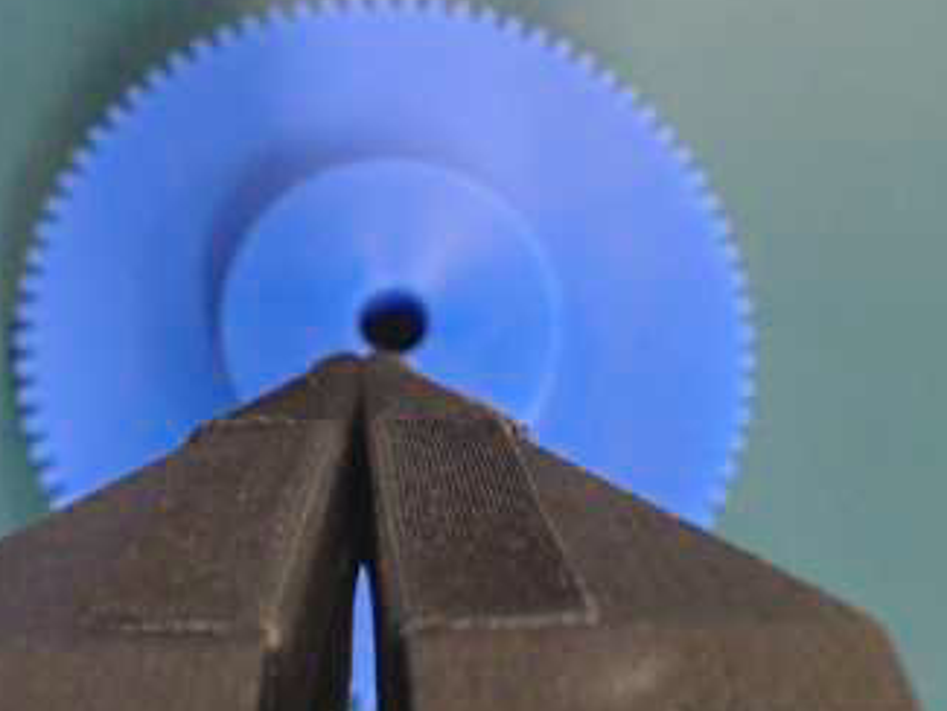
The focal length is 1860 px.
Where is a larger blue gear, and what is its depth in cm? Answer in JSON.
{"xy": [351, 173], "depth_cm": 31.1}
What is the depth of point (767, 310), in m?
0.333
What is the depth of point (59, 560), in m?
0.109
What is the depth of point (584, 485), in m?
0.123
